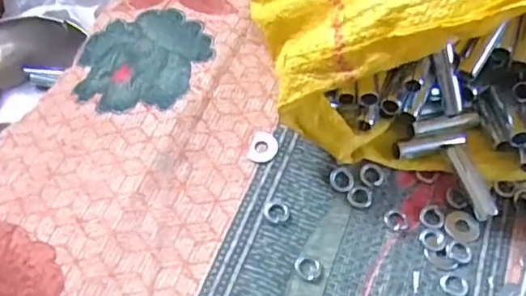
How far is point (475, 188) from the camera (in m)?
0.296
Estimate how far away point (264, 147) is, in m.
0.306
